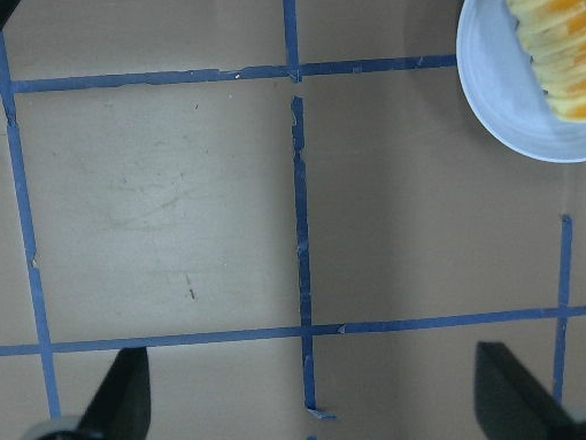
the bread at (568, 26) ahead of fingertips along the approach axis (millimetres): 260
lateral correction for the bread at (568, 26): right
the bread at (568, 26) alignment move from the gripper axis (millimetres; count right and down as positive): [213, -135]
